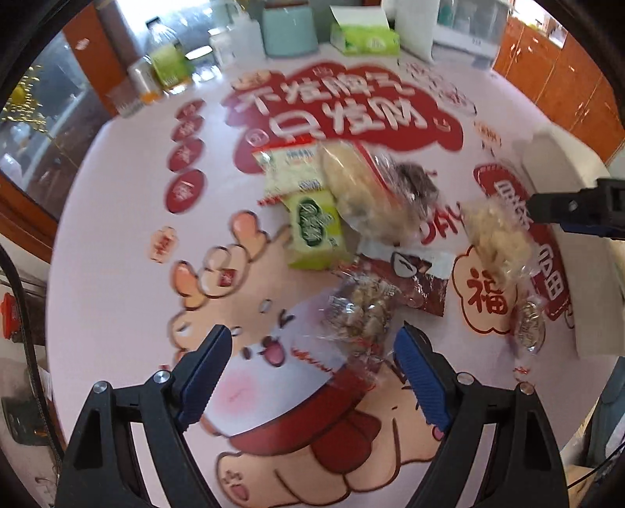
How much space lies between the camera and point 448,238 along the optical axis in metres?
0.195

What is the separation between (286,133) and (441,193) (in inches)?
7.33

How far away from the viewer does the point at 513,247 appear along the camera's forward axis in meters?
0.159

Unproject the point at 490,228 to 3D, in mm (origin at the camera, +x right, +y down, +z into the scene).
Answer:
(161, -33, 169)

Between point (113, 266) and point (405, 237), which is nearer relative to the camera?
point (405, 237)

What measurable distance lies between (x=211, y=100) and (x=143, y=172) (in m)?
0.168

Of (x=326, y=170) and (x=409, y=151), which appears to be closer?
(x=326, y=170)

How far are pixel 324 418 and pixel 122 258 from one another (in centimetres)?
25.8

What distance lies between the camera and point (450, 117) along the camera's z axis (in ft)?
0.860

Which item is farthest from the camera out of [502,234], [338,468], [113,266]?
[113,266]

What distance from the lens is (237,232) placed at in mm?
208

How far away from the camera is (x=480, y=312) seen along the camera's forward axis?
169mm

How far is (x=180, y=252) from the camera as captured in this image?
0.205 m

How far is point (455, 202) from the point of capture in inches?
8.20

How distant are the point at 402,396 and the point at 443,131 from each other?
313 millimetres

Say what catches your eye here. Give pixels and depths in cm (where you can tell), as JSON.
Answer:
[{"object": "mint canister", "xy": [289, 25]}, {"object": "green tissue box", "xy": [365, 37]}, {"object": "dark red packet", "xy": [418, 279], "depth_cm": 16.8}, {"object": "green packet", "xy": [314, 229], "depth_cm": 18.5}, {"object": "bread bag", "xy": [363, 192], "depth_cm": 16.7}]

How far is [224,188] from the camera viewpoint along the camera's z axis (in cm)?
22.8

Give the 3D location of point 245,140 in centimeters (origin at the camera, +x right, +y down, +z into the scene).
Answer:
(-7.9, -15.1, 25.5)
